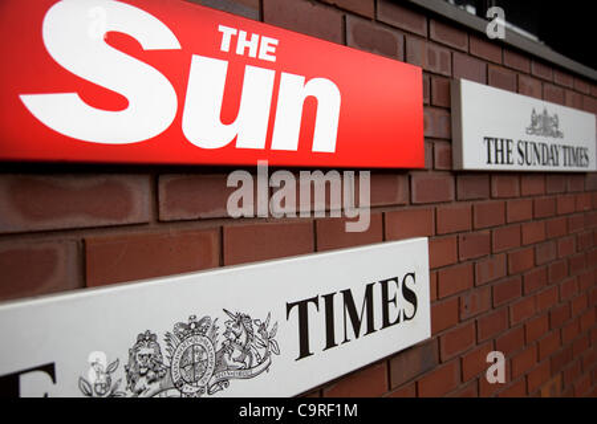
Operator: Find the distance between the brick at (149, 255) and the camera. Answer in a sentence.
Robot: The brick at (149, 255) lies at roughly 0.715 m from the camera.
